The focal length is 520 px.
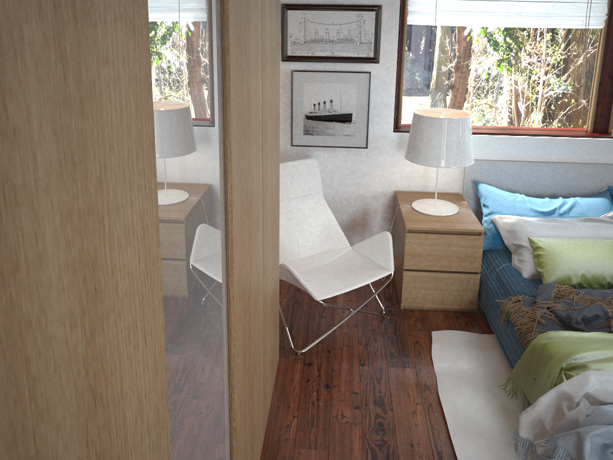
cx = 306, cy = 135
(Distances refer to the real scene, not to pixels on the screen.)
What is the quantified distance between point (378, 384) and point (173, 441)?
70.9 inches

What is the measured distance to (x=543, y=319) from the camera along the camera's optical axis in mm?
2369

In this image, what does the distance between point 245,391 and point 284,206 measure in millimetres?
1688

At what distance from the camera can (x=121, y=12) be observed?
0.54 metres

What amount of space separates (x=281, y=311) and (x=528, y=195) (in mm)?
1744

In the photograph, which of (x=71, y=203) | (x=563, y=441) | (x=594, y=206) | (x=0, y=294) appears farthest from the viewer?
(x=594, y=206)

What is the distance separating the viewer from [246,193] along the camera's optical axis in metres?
1.31

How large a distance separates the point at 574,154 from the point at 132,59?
3.39m

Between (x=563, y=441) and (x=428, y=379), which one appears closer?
(x=563, y=441)

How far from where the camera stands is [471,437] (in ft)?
6.80

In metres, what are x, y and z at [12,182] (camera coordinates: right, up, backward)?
(-0.21, -0.03, -0.37)

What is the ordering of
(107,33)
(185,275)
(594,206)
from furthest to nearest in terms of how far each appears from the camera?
(594,206)
(185,275)
(107,33)

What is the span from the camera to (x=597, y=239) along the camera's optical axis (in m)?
2.82

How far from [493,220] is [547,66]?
43.0 inches

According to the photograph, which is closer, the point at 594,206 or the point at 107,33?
the point at 107,33

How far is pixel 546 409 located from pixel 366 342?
3.33ft

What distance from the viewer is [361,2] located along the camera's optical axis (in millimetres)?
3246

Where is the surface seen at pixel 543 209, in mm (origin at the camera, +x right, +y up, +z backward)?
(1418, -448, -3129)

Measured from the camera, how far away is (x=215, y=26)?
3.27ft

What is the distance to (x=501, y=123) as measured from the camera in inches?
138

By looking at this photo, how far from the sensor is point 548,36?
3350mm

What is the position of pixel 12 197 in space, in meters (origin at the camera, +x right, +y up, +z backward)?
(-0.21, -0.04, -0.37)

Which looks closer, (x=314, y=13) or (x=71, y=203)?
(x=71, y=203)
